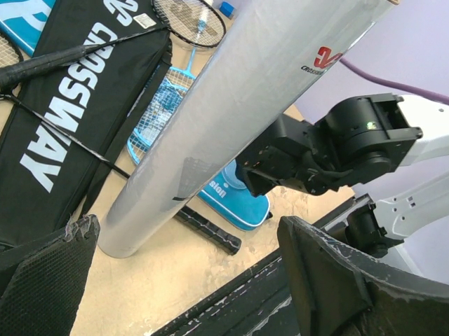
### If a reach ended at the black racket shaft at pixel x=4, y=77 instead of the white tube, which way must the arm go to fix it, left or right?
right

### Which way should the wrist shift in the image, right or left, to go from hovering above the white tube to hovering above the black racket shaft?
left

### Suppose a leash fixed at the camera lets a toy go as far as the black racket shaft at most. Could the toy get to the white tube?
yes

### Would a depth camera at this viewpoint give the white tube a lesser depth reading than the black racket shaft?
yes

